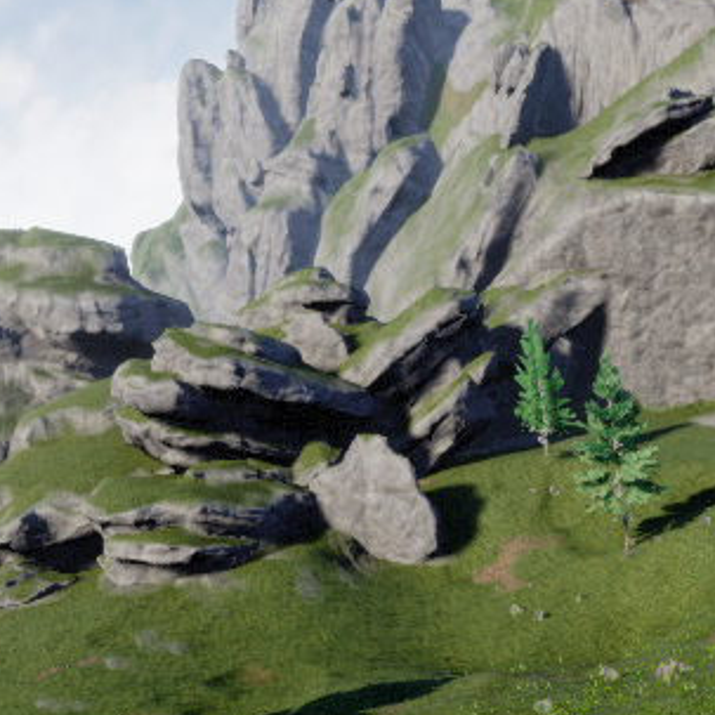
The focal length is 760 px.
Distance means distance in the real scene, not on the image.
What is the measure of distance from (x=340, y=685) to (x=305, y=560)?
48.7ft

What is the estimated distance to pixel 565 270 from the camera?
235 ft

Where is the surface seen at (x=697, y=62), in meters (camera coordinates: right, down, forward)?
(29.66, -25.51, 81.36)

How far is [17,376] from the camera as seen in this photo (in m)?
70.1

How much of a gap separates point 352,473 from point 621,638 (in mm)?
20658

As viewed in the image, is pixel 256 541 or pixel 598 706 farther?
pixel 256 541

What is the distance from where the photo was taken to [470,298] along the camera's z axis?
61423 mm

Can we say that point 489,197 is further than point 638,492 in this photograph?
Yes

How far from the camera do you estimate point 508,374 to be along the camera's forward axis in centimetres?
6839

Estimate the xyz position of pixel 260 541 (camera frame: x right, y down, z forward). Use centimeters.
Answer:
(-639, 1215, 4819)

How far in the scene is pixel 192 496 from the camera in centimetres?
4774

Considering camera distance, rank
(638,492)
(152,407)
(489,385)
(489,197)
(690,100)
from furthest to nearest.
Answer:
(489,197) → (690,100) → (489,385) → (152,407) → (638,492)

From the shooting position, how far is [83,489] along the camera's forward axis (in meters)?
52.0

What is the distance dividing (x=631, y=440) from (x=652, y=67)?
186 feet

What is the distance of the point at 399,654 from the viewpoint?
38.0 meters

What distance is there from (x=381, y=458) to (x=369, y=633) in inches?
552

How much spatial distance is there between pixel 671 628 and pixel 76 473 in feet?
130

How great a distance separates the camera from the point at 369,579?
46.9 m

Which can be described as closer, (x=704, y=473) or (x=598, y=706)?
(x=598, y=706)

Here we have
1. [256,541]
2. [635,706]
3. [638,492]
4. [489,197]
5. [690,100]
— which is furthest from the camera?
[489,197]

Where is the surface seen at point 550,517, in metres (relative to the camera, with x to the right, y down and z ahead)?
(12.37, 10.82, 51.29)

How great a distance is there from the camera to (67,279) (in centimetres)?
7413

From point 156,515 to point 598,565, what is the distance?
26352 mm
